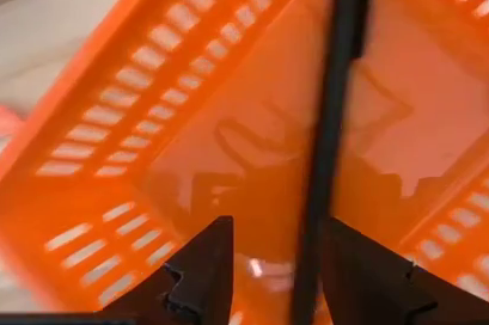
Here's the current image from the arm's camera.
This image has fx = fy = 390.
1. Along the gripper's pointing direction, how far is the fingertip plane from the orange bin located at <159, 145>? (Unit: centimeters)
3.9
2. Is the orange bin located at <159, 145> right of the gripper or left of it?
left
